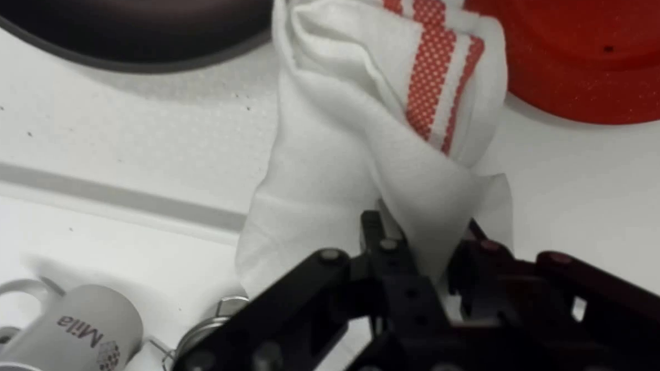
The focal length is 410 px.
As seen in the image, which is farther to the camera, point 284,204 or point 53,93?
point 53,93

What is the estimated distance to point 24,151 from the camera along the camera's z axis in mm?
339

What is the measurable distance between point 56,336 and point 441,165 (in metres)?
0.345

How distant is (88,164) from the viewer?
33.9 centimetres

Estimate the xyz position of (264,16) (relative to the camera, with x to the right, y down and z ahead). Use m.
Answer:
(-0.044, -0.115, 0.276)

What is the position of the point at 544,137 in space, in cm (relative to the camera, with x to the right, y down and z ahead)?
(16.4, -3.7, 30.7)

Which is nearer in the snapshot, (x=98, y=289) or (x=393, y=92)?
(x=393, y=92)

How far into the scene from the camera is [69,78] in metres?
0.317

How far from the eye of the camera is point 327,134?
0.163m

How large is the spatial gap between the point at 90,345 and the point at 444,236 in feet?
1.083

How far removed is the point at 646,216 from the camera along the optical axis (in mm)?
322

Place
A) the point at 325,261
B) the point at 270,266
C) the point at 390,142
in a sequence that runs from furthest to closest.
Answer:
the point at 270,266 → the point at 390,142 → the point at 325,261

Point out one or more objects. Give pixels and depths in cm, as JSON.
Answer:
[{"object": "towel", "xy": [332, 149], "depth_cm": 16.4}]

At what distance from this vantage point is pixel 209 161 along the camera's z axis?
0.330 meters

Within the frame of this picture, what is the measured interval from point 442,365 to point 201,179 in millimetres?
294

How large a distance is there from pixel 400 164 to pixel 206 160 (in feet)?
0.731

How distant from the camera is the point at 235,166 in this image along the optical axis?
331mm

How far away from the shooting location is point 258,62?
0.303 m
